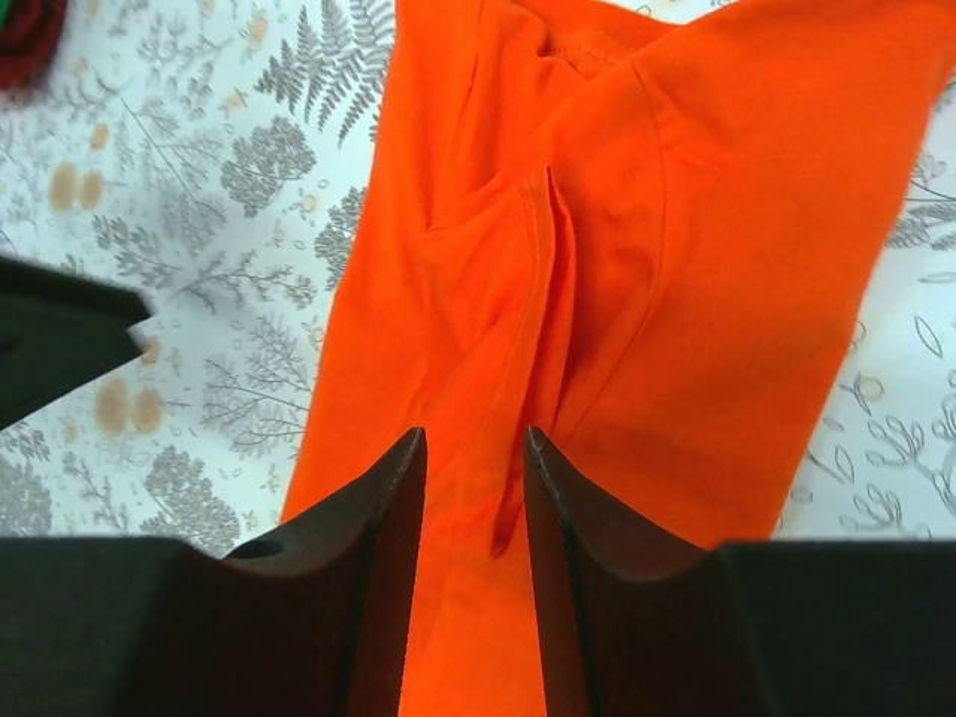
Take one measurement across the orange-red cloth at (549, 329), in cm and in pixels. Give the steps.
Actual size: about 20.8 cm
Edges: (342, 282), (827, 392)
Apparent size = sqrt((827 - 342)^2 + (392 - 282)^2) = 497 px
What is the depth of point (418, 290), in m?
0.265
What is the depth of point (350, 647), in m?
0.063
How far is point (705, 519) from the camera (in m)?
0.205
